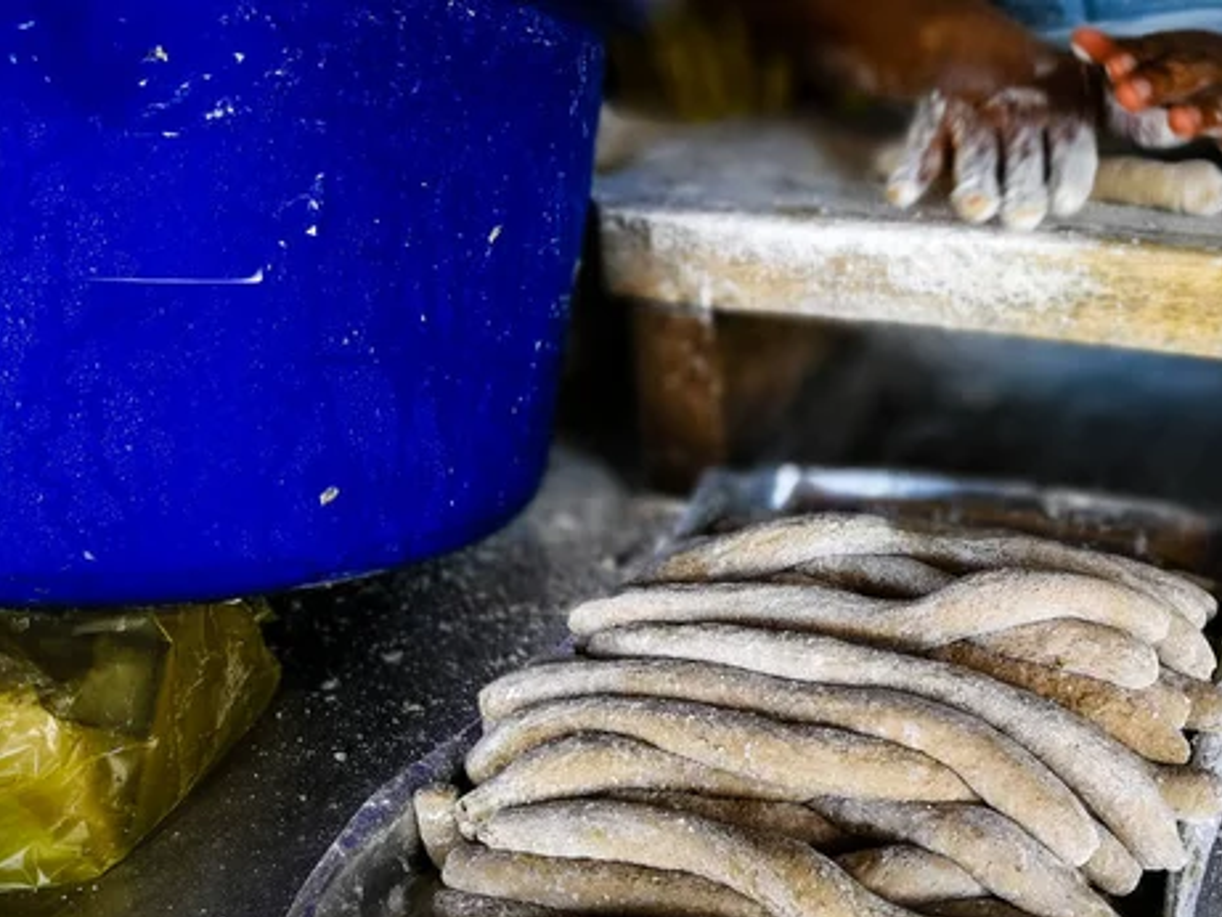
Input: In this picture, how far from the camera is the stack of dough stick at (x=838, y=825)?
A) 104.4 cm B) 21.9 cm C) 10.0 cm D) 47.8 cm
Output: A) 104.4 cm
